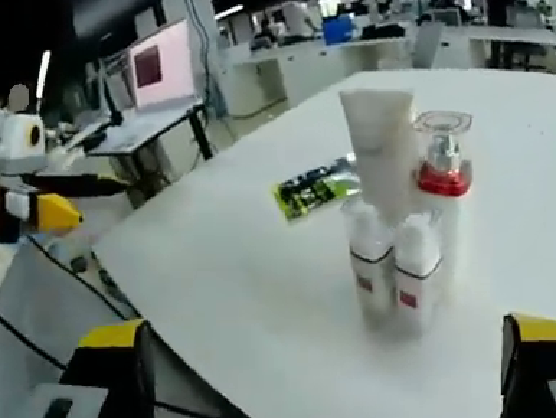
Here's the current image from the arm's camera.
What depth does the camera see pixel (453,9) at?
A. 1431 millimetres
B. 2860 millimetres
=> B
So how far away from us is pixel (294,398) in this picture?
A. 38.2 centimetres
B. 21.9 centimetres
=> B
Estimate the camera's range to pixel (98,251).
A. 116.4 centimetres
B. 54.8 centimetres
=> B
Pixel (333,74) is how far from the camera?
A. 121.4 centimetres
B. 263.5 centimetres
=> B
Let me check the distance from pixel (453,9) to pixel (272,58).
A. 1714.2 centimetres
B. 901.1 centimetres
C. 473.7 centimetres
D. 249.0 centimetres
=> D
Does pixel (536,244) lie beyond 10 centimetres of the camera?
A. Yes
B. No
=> A
